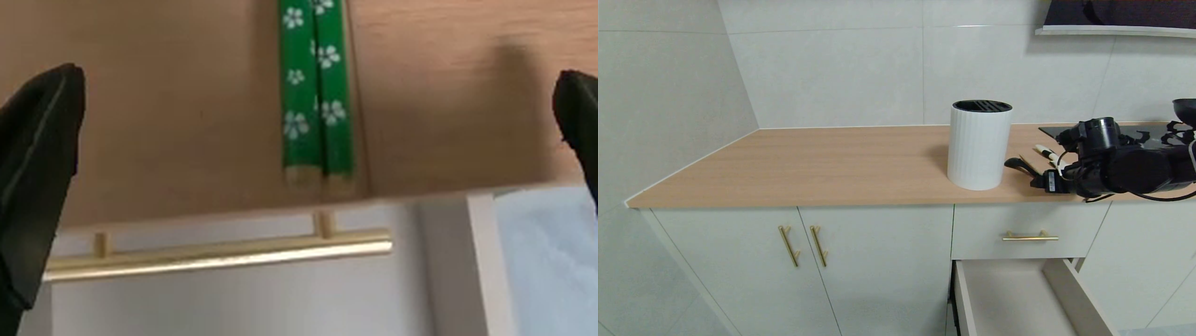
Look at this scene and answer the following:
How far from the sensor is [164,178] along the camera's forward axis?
151 millimetres

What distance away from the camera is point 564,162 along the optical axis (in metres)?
0.15

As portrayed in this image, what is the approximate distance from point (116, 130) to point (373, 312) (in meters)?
0.43

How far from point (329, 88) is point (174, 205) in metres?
0.05

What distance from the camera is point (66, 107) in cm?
11.6

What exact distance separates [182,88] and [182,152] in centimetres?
1.6

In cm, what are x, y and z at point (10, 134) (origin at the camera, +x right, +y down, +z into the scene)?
(-4.7, -0.5, 10.0)

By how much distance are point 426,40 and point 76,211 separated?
0.10 meters

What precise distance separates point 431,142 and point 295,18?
1.76 inches

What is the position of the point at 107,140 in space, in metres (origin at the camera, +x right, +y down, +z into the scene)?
(-0.047, -0.007, 0.151)

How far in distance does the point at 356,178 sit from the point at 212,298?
42.0 cm

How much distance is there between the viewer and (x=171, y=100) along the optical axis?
154 mm

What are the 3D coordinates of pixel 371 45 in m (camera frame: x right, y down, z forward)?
(0.018, -0.032, 0.158)

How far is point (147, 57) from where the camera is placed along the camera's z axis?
0.16 metres

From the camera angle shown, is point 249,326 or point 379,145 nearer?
point 379,145

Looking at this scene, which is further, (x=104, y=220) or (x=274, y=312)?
(x=274, y=312)

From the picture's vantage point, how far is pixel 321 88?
0.15 metres

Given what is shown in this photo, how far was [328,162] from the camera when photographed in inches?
5.65

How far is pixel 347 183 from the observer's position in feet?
0.48

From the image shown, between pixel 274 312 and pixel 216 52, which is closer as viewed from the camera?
pixel 216 52

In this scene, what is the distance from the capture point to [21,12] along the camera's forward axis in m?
0.16
